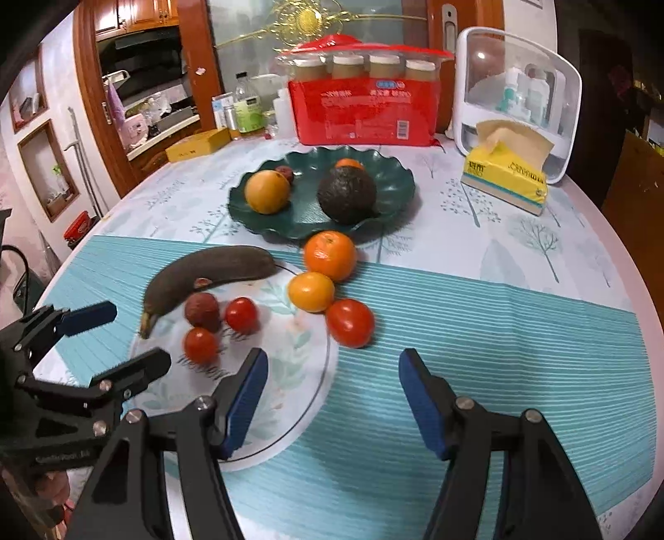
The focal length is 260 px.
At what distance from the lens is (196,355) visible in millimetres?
163

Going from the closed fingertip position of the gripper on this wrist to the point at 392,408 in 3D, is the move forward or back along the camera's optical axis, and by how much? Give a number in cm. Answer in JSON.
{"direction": "forward", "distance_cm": 2.0}

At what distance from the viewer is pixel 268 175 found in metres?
0.268

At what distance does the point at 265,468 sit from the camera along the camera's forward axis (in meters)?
0.127

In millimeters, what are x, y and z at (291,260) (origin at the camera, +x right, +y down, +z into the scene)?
(-41, -25, 245)

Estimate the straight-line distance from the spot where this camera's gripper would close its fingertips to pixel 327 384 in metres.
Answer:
0.047

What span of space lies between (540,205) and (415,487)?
37.1 cm

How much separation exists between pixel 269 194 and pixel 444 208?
21.4cm

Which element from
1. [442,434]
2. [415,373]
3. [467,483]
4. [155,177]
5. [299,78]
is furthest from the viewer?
[155,177]

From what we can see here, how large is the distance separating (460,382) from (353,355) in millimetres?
81

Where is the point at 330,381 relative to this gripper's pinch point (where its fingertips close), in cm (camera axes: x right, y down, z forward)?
(-0.3, 2.9, 3.6)

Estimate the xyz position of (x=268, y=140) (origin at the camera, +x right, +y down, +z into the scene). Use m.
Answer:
(-0.161, -0.362, 0.542)

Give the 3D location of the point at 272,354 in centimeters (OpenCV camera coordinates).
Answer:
(-4.5, 5.2, 18.1)

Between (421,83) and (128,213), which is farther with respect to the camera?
(128,213)

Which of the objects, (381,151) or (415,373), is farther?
(381,151)

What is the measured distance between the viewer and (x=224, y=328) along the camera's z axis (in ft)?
0.652

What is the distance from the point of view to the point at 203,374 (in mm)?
172

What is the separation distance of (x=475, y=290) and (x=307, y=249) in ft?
0.505

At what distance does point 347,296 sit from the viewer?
21.1 centimetres

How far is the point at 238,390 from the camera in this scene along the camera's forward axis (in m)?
0.079

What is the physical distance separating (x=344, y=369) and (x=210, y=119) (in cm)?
85.9

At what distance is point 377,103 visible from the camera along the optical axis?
372mm

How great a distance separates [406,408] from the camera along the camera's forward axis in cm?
14.8

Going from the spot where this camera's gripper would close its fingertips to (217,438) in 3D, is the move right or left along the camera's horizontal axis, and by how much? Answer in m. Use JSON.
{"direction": "left", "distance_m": 0.035}

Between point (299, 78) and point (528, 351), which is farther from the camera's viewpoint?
point (299, 78)

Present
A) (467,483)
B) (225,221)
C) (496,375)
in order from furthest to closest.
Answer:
1. (225,221)
2. (496,375)
3. (467,483)

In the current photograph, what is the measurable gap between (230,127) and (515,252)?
28.71 inches
